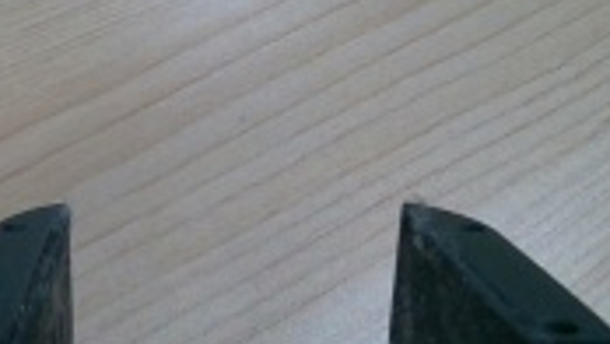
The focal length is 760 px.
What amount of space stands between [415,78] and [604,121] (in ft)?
0.14

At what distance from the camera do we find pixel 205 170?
17.4 centimetres

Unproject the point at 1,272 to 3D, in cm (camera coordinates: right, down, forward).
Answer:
(-3.4, 1.1, 8.1)

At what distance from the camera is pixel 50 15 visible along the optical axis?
0.20 metres

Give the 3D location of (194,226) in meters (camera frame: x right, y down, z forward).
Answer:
(-0.024, 0.012, 0.165)

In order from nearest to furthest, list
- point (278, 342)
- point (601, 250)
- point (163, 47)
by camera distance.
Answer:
point (278, 342), point (601, 250), point (163, 47)

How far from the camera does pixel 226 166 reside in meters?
0.17

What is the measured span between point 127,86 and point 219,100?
0.02 meters

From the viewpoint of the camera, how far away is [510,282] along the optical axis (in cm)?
8.4

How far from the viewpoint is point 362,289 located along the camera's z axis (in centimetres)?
16.0

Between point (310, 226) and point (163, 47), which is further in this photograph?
point (163, 47)

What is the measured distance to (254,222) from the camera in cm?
16.7

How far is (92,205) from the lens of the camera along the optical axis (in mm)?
165

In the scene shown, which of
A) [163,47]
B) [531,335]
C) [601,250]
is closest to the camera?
[531,335]

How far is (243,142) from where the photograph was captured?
0.18 metres

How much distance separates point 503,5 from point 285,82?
0.06 metres

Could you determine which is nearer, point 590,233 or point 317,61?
point 590,233

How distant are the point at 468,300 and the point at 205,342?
0.08 meters

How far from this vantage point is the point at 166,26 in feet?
0.66

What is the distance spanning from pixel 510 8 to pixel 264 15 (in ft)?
0.21

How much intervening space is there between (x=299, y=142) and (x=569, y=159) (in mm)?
60

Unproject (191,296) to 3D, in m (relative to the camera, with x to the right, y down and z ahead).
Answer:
(-0.024, 0.026, 0.155)
